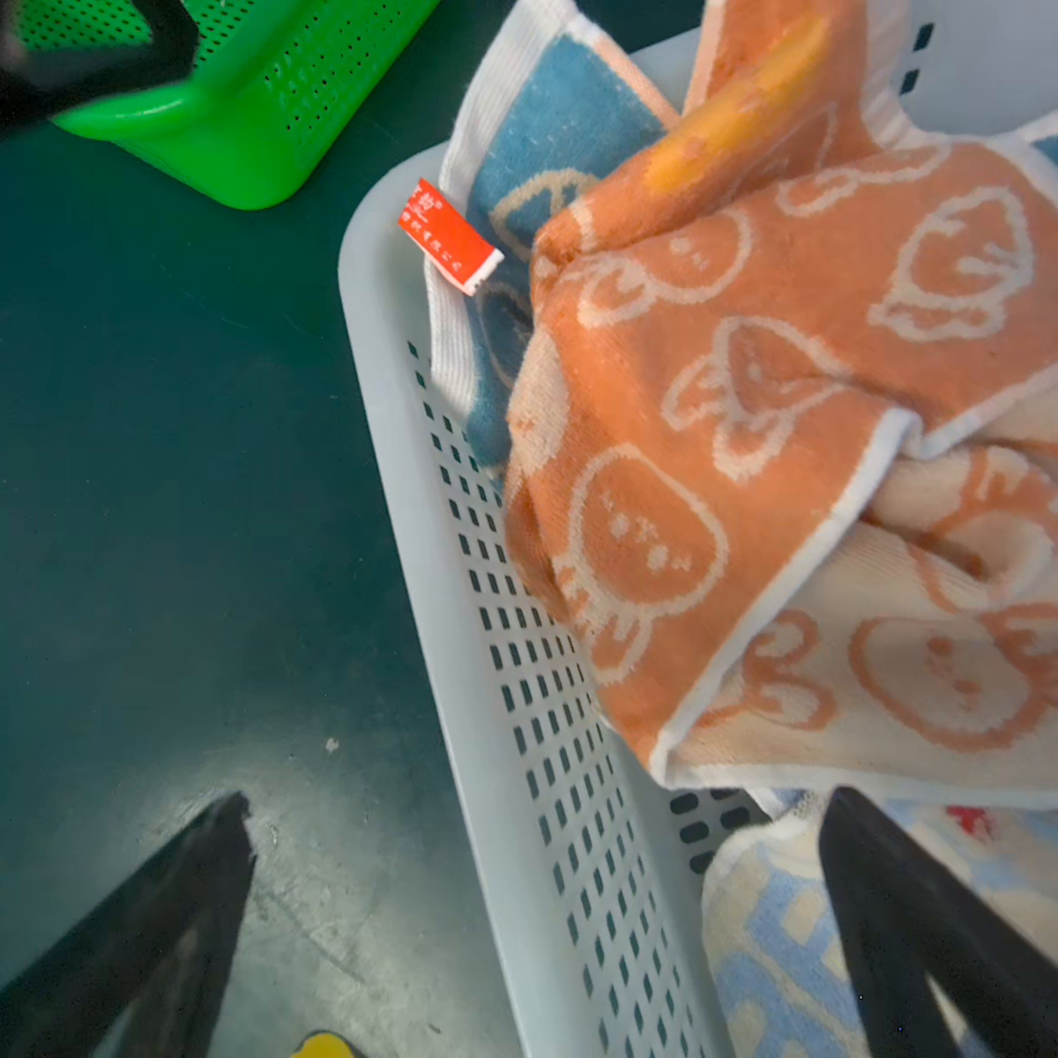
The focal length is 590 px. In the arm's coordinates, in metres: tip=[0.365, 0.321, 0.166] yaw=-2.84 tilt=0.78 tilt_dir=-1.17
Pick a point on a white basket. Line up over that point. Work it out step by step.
White basket: pixel (550, 733)
Going straight down, the gripper lands at: (542, 771)
Error right in the picture ≈ 0.002 m
Error up in the picture ≈ 0.008 m
Picture right, in the arm's axes = (cos(yaw), sin(yaw)) = (cos(-2.84), sin(-2.84)) = (-0.955, -0.297)
Picture up, in the arm's axes = (-sin(yaw), cos(yaw)) = (0.297, -0.955)
Move = error right × picture right + error up × picture up = 0.002 × (-0.955, -0.297) + 0.008 × (0.297, -0.955) = (0.000, -0.008) m
New position = tip + move = (0.365, 0.321) + (0.000, -0.008) = (0.365, 0.313) m
Length of the move = √(0.000² + (-0.008)²) = 0.008 m
Already lined up (within 0.02 m)? 0.008 < 0.02, so yes
